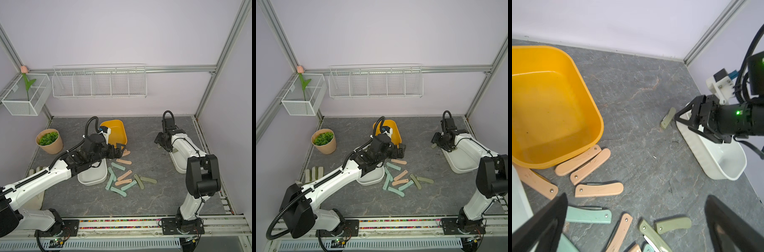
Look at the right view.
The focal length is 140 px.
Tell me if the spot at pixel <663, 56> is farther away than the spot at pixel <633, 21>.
yes

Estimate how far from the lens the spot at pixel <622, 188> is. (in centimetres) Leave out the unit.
31.2

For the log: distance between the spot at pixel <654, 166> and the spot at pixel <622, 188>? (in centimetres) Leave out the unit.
11.1

